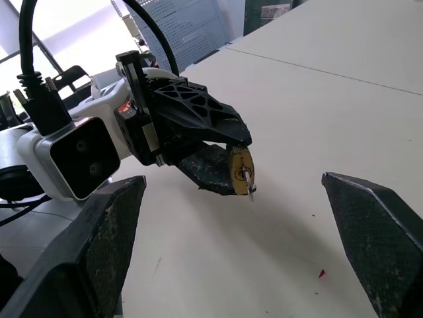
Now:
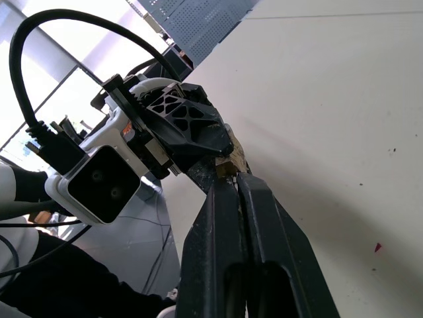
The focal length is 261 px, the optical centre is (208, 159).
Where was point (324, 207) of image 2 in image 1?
[278, 231]
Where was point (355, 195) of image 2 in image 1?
[307, 225]
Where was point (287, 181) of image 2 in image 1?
[246, 203]
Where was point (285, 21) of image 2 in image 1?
[262, 60]
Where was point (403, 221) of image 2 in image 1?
hidden
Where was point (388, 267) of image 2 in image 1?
[328, 292]
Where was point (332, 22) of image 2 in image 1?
[304, 72]
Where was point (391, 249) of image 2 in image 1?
[333, 276]
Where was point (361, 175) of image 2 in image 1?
[314, 207]
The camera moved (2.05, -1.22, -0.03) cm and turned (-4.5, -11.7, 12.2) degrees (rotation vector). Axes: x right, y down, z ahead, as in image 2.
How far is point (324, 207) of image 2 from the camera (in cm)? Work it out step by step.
Same point in image 1: (278, 231)
Lens distortion: small
With the camera's turn undone = (278, 231) rotated by (4.5, 11.7, -12.2) degrees = (350, 191)
Parallax in x = 350 - 324 = 26 px
Pixels from centre = 350 - 208 = 142 px
Depth = (focal length · move right - pixels from centre · move ahead) / parallax = (261 · 2.05 - 142 · (-0.03)) / 26 = (535.05 - (-4.26)) / 26 = 539.31 / 26 = 20.7 cm
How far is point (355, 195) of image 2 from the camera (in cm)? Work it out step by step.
Same point in image 1: (307, 225)
Lens distortion: small
With the camera's turn undone = (307, 225) rotated by (4.5, 11.7, -12.2) degrees = (383, 179)
Parallax in x = 383 - 355 = 28 px
Pixels from centre = 383 - 208 = 175 px
Depth = (focal length · move right - pixels from centre · move ahead) / parallax = (261 · 2.05 - 175 · (-0.03)) / 28 = (535.05 - (-5.25)) / 28 = 540.3 / 28 = 19.3 cm
